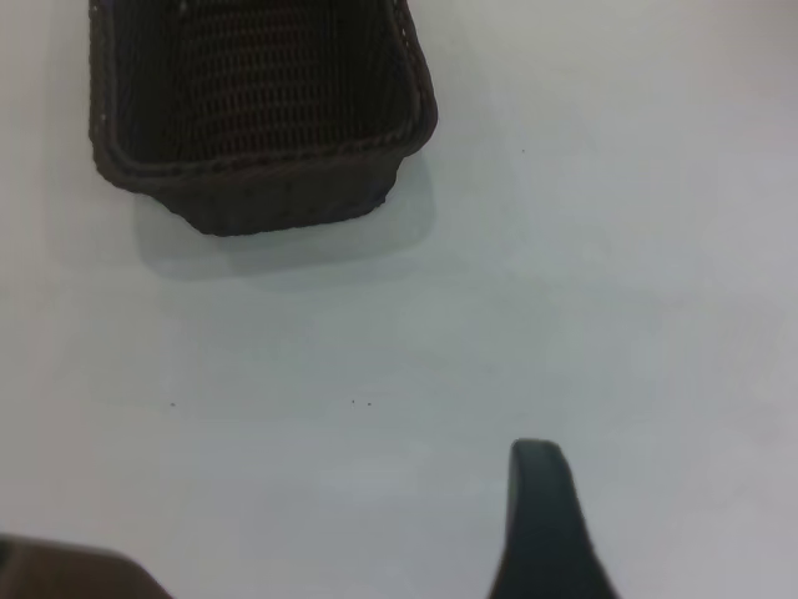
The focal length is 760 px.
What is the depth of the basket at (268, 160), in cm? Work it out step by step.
Physical span ≈ 20.1 cm
Edge pixels: (90, 117), (437, 117)
Span in pixels = 437 - 90 = 347 px
Distance from the camera = focal length · physical span / span in pixels = 760 · 20.1 / 347 = 44.0 cm
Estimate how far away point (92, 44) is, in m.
0.471
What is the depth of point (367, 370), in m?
0.473
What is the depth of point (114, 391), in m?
0.461
